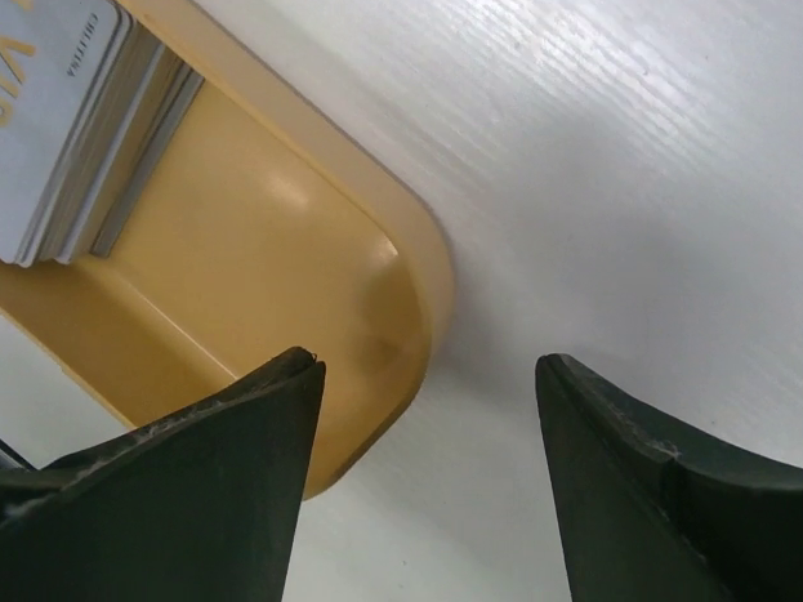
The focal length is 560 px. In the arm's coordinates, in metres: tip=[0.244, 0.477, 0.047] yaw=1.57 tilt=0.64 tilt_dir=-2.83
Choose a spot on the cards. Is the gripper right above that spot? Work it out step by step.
Cards: pixel (10, 106)
Where the gripper would land: (442, 334)
Offset right in the picture ≈ -0.117 m
Offset up in the picture ≈ 0.065 m
Picture right, in the arm's axes = (cos(yaw), sin(yaw)) = (cos(1.57), sin(1.57)) = (0.001, 1.000)
Picture up, in the arm's axes = (-sin(yaw), cos(yaw)) = (-1.000, 0.001)
Move = offset right × picture right + offset up × picture up = -0.117 × (0.001, 1.000) + 0.065 × (-1.000, 0.001) = (-0.065, -0.117) m
New position = tip + move = (0.244, 0.477) + (-0.065, -0.117) = (0.179, 0.360) m
Length of the move = √((-0.065)² + (-0.117)²) = 0.134 m
Lined up (within 0.02 m)? 0.134 ≥ 0.02, so no
